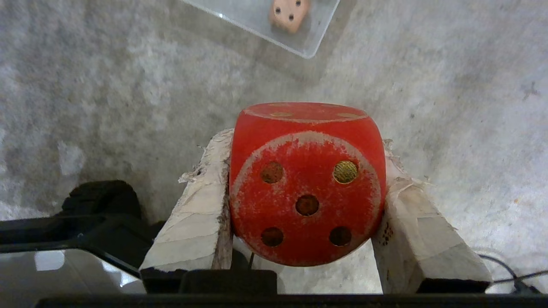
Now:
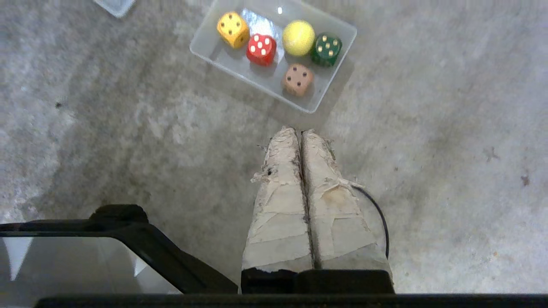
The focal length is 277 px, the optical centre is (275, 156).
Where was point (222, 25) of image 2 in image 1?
out of view
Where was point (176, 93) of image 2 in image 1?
[137, 40]
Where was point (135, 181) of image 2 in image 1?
[111, 151]
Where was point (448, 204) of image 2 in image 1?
[470, 152]
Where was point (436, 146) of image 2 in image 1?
[464, 84]
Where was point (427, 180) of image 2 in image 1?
[448, 126]
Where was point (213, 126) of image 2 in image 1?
[190, 79]
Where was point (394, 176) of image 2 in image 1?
[409, 124]
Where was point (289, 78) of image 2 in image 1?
[278, 10]
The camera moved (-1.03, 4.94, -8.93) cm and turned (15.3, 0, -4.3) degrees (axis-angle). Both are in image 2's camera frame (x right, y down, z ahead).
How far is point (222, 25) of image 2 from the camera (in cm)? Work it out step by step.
In image 1: out of view, so can't triangulate
Estimated depth ≈ 53.4 cm
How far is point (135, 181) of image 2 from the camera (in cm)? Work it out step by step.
In image 1: (111, 151)
Lens distortion: small
Corrected for the turn = (111, 151) rotated by (-15.3, 0, 4.3) degrees = (105, 213)
Shift in y = 213 − 181 = 32 px
Pixels from centre = 213 − 156 = 57 px
Depth = (focal length × move down − pixels from centre × move ahead) ÷ shift = (277 × 4.94 − 57 × (-8.93)) ÷ 32 = (1368.38 − (-509.01)) ÷ 32 = 1877.39 ÷ 32 = 58.7 cm
